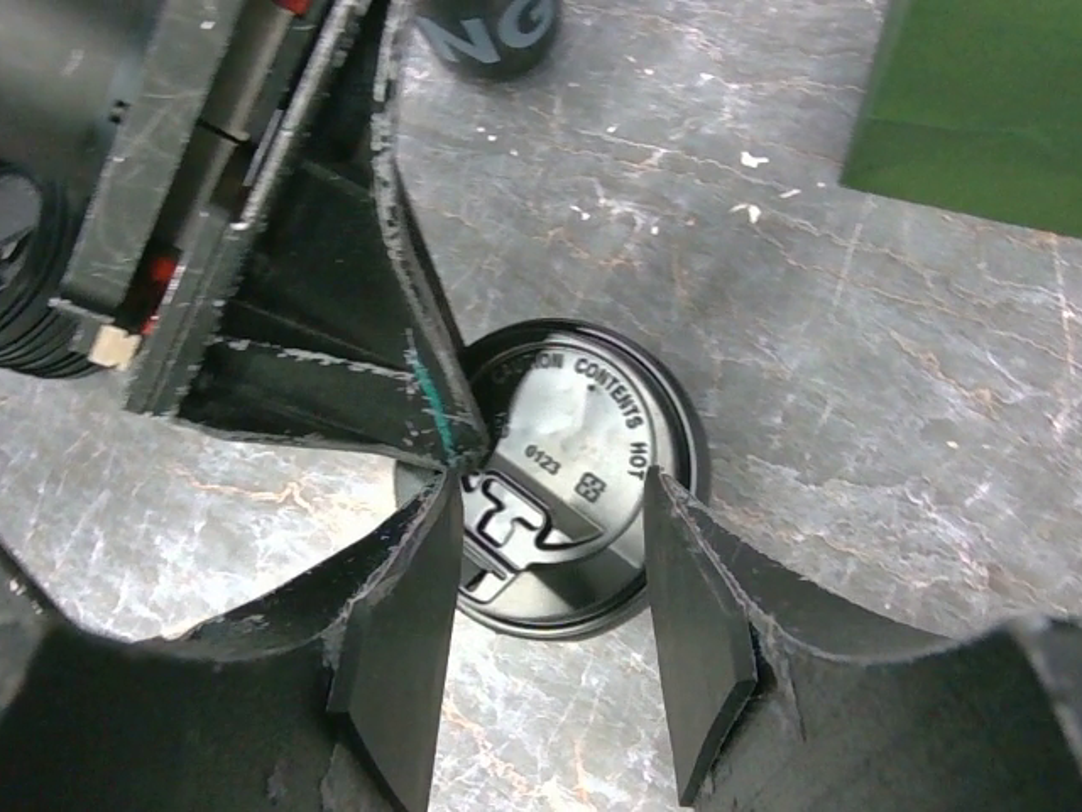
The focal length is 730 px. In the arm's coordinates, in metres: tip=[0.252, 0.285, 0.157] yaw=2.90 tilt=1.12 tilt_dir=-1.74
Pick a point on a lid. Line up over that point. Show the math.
Lid: at (590, 415)
Spot straight below the gripper: (579, 510)
Gap right in the image: about 0.004 m
Gap up in the image: about 0.026 m
Image right, in the arm's axes = (cos(yaw), sin(yaw)) = (cos(2.90), sin(2.90)) = (-0.971, 0.239)
Image up, in the arm's axes = (-sin(yaw), cos(yaw)) = (-0.239, -0.971)
Move = gap right * image right + gap up * image up = 0.004 * (-0.971, 0.239) + 0.026 * (-0.239, -0.971) = (-0.010, -0.024) m
New position = tip + move = (0.252, 0.285) + (-0.010, -0.024) = (0.242, 0.261) m
Distance to move = sqrt((-0.010)^2 + (-0.024)^2) = 0.026 m
Lined up to begin with (within 0.02 m)? 0.026 >= 0.02, so no
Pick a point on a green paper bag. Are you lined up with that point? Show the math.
Green paper bag: at (1062, 110)
Spot straight below the gripper: (579, 510)
Gap right in the image: about 0.148 m
Gap up in the image: about 0.122 m
Image right, in the arm's axes = (cos(yaw), sin(yaw)) = (cos(2.90), sin(2.90)) = (-0.971, 0.239)
Image up, in the arm's axes = (-sin(yaw), cos(yaw)) = (-0.239, -0.971)
Move = gap right * image right + gap up * image up = 0.148 * (-0.971, 0.239) + 0.122 * (-0.239, -0.971) = (-0.173, -0.083) m
New position = tip + move = (0.252, 0.285) + (-0.173, -0.083) = (0.079, 0.202) m
Distance to move = sqrt((-0.173)^2 + (-0.083)^2) = 0.192 m
Lined up (within 0.02 m)? 0.192 >= 0.02, so no
